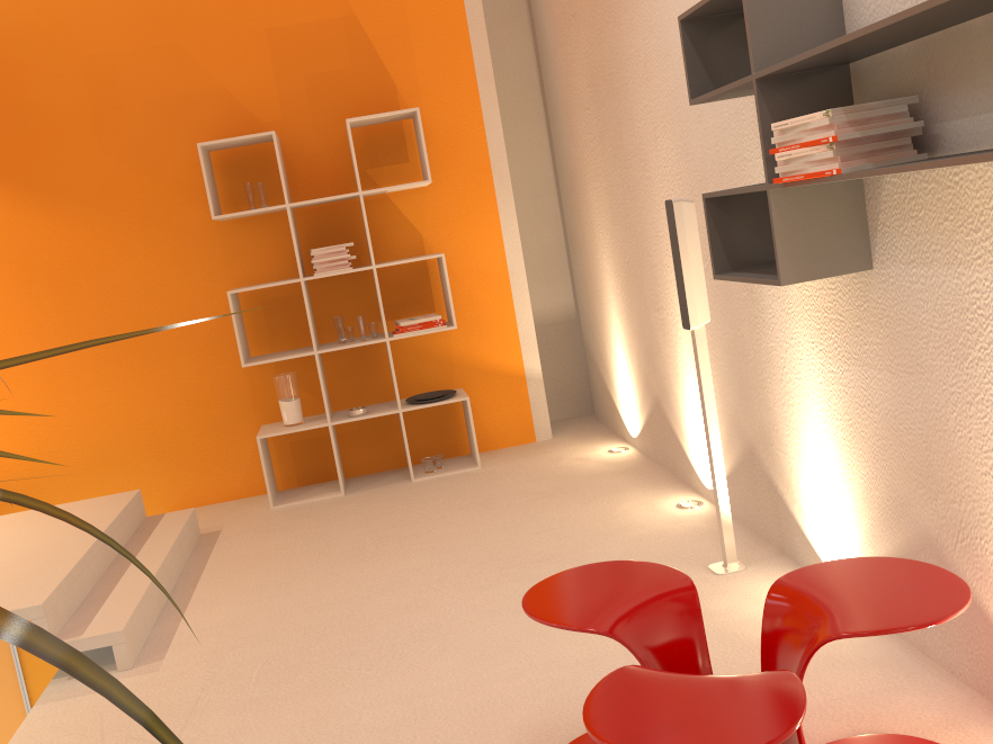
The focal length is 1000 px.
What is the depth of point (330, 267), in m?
5.510
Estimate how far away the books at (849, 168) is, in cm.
232.9
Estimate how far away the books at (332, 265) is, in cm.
550.7
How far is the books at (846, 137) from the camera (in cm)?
232.0
